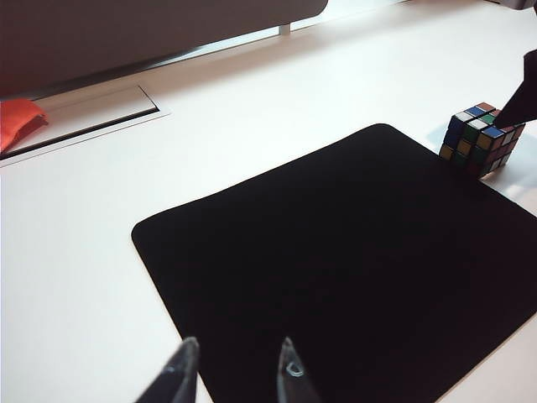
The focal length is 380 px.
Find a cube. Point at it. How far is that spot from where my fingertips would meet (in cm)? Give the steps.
Where the fingertips would meet: pixel (238, 355), depth ≈ 9.5 cm
Cube: pixel (478, 147), depth ≈ 43.3 cm
Forward = object depth − fingertip depth = 43.3 − 9.5 = 33.8 cm
Right of the fingertips ≈ 23.9 cm
Down from the fingertips ≈ -10.0 cm
Straight-line distance = √(forward² + right² + down²) = √(33.8² + 23.9² + (-10.0)²) = 42.6 cm
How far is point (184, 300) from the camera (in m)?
0.340
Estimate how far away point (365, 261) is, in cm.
36.6
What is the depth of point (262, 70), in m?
0.672
